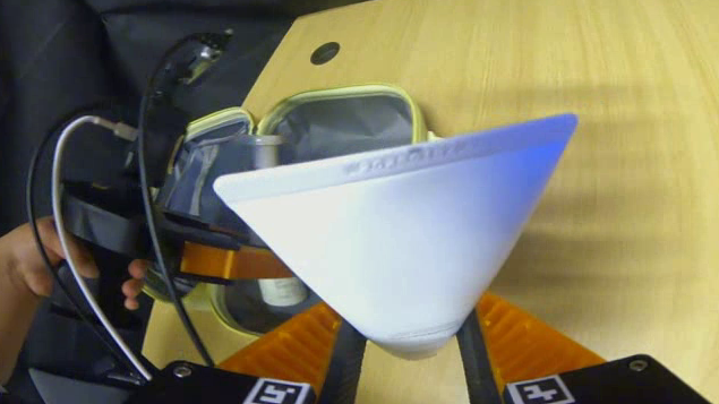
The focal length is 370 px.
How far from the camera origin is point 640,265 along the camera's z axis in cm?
25.0

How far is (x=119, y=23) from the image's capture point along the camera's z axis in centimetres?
56.7

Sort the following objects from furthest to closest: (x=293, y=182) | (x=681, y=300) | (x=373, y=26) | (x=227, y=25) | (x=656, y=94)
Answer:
(x=227, y=25) > (x=373, y=26) > (x=656, y=94) > (x=681, y=300) > (x=293, y=182)

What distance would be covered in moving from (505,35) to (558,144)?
1.465 ft

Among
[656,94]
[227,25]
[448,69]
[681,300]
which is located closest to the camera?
[681,300]

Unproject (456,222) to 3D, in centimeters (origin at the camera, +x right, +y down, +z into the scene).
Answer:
(2.1, 0.5, 7.6)

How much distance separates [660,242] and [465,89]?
304 millimetres

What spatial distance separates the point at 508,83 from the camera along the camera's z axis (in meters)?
0.387

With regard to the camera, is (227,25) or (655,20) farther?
(227,25)

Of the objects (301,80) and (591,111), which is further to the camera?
(301,80)

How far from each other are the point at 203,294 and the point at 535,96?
0.441 metres

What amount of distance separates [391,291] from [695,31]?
20.16 inches

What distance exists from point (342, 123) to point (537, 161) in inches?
15.39

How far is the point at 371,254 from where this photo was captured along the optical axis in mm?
83

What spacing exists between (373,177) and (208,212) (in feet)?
1.497

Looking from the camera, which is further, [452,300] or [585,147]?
[585,147]

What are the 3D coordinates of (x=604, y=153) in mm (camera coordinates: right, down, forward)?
(243, -45, 303)

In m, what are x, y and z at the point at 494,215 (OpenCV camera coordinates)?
(0.029, 0.004, 0.076)

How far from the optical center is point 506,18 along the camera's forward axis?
418mm

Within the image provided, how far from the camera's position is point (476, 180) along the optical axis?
6.9 centimetres

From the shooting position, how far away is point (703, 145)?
0.794 feet

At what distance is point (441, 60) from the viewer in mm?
450

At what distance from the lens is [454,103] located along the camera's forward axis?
1.366 feet
